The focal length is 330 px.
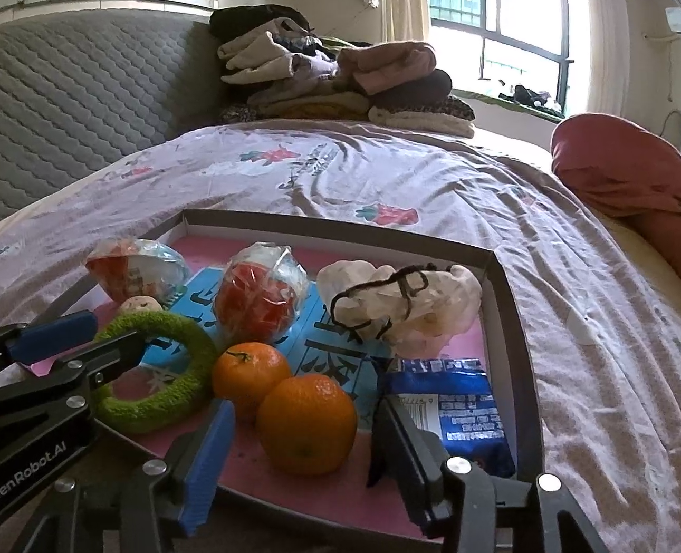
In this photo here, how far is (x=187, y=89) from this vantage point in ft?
3.183

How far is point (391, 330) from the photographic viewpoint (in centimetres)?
17.1

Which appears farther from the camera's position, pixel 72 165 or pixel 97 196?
pixel 72 165

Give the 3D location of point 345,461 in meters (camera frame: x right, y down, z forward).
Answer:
(0.003, 0.080, 0.125)

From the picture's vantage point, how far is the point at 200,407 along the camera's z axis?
0.444 feet

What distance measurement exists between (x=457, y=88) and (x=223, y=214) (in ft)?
8.854

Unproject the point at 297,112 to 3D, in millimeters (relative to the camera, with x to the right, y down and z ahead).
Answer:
(-149, -635, 1124)

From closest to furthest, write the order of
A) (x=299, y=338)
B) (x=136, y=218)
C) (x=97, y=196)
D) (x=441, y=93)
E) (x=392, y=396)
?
(x=392, y=396)
(x=299, y=338)
(x=136, y=218)
(x=97, y=196)
(x=441, y=93)

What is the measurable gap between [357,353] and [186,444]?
0.121m

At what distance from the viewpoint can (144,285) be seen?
18.7 cm

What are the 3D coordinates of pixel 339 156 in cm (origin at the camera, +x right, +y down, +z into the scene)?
(0.2, -21.6, 55.6)

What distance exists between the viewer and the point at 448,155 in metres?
0.616

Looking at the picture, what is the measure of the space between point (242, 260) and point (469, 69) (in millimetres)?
3447

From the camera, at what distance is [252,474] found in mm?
117

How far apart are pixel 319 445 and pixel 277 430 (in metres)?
0.017

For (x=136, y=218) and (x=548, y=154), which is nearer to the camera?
(x=136, y=218)

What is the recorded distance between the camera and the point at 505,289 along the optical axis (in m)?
0.208

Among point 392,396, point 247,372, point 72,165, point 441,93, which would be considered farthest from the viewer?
point 441,93

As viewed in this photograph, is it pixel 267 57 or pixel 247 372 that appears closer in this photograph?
pixel 247 372

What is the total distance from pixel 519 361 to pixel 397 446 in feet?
0.354

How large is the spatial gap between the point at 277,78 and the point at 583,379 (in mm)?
1266

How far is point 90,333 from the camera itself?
142mm

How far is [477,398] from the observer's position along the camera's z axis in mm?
127
